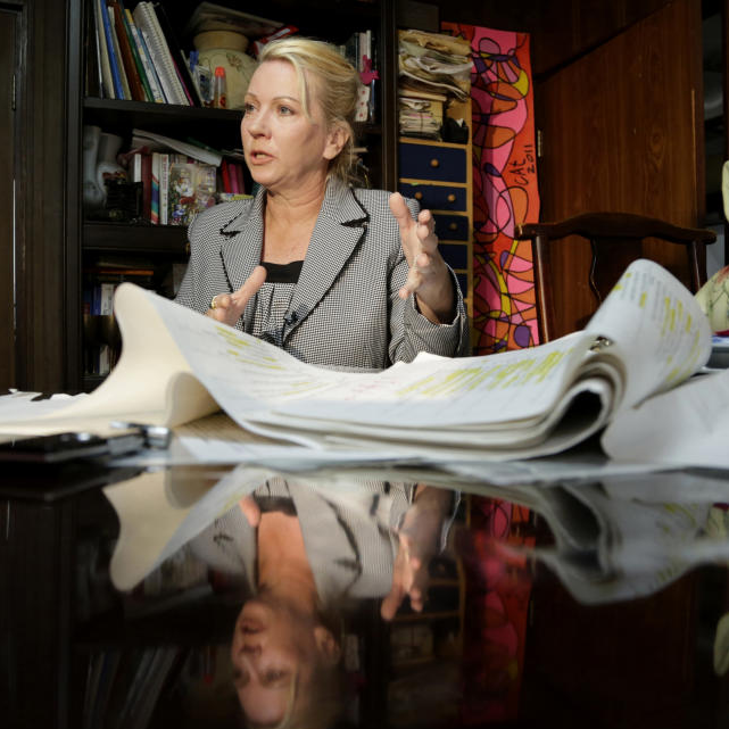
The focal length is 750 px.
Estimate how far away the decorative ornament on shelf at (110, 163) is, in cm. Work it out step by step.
Edges: (105, 132), (105, 193)
Real size ≈ 18.4 cm
Apparent size = 193 - 132 = 61 px
Distance from the camera = focal length · real size / apparent size = 750 · 18.4 / 61 = 226.2 cm
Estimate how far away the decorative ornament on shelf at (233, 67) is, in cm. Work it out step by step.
Edges: (208, 30), (239, 109)
Real size ≈ 26.5 cm
Apparent size = √((239 - 208)² + (109 - 30)²) = 85 px
Distance from the camera = focal length · real size / apparent size = 750 · 26.5 / 85 = 233.8 cm
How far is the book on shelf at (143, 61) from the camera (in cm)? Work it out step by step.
Edges: (127, 8), (161, 103)
Real size ≈ 29.7 cm
Apparent size = √((161 - 127)² + (103 - 8)²) = 101 px
Distance from the camera = focal length · real size / apparent size = 750 · 29.7 / 101 = 220.5 cm
